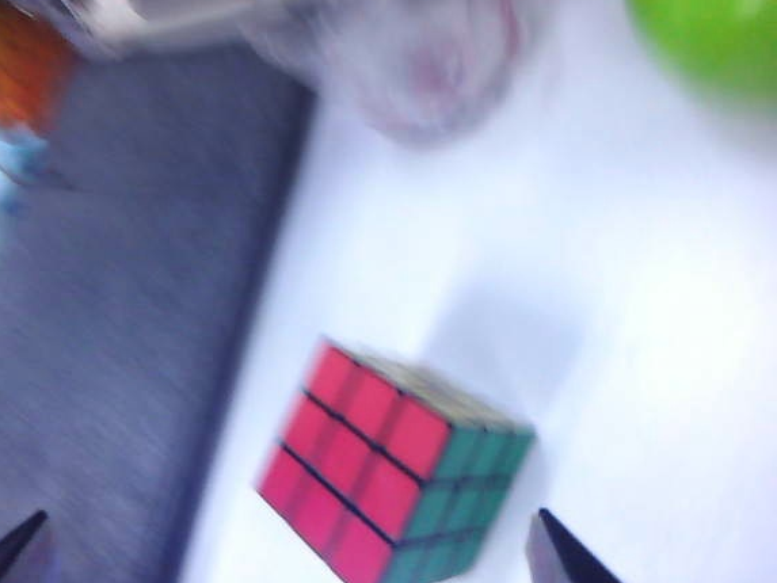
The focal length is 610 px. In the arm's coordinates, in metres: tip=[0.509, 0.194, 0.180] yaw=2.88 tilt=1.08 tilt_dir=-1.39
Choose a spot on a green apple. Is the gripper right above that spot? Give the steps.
Green apple: pixel (705, 10)
Spot straight below the gripper: (600, 526)
Error right in the image ≈ 0.063 m
Error up in the image ≈ 0.125 m
Image right, in the arm's axes = (cos(yaw), sin(yaw)) = (cos(2.88), sin(2.88)) = (-0.966, 0.259)
Image up, in the arm's axes = (-sin(yaw), cos(yaw)) = (-0.259, -0.966)
Move = error right · image right + error up · image up = 0.063 · (-0.966, 0.259) + 0.125 · (-0.259, -0.966) = (-0.093, -0.104) m
Goal = tip + move = (0.509, 0.194) + (-0.093, -0.104) = (0.416, 0.090) m
Distance to move = √((-0.093)² + (-0.104)²) = 0.140 m
Lined up (within 0.02 m)? 0.140 ≥ 0.02, so no
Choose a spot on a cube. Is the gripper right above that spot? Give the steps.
Cube: pixel (392, 468)
Spot straight below the gripper: (600, 526)
Error right in the image ≈ -0.039 m
Error up in the image ≈ 0.014 m
Image right, in the arm's axes = (cos(yaw), sin(yaw)) = (cos(2.88), sin(2.88)) = (-0.966, 0.259)
Image up, in the arm's axes = (-sin(yaw), cos(yaw)) = (-0.259, -0.966)
Move = error right · image right + error up · image up = -0.039 · (-0.966, 0.259) + 0.014 · (-0.259, -0.966) = (0.034, -0.024) m
Goal = tip + move = (0.509, 0.194) + (0.034, -0.024) = (0.543, 0.170) m
Distance to move = √(0.034² + (-0.024)²) = 0.042 m
Lined up (within 0.02 m)? 0.042 ≥ 0.02, so no
